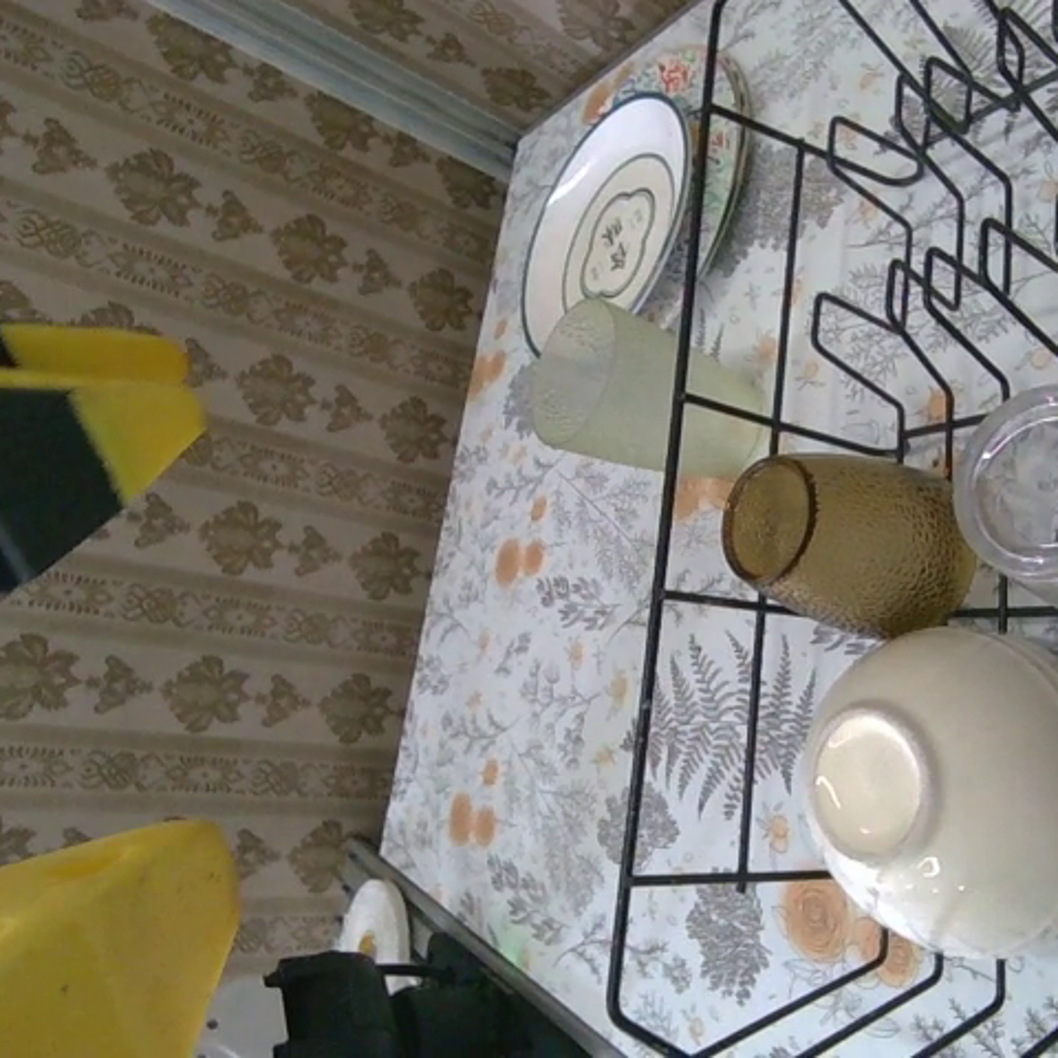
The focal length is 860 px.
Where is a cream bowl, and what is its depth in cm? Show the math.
Position in the image: (966, 772)
Endpoints: (911, 937), (1009, 638)
Size in the image = √((1009 − 911)² + (937 − 638)²) = 315 px
True size ≈ 10.3 cm
Distance from the camera = focal length × true size / size in the image = 860 × 10.3 / 315 = 28.1 cm
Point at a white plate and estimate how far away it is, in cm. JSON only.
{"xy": [609, 221], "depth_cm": 63.5}
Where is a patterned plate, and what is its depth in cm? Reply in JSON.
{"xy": [673, 76], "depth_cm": 60.7}
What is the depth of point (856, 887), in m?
0.283
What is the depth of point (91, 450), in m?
0.245
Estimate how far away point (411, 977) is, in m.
0.650
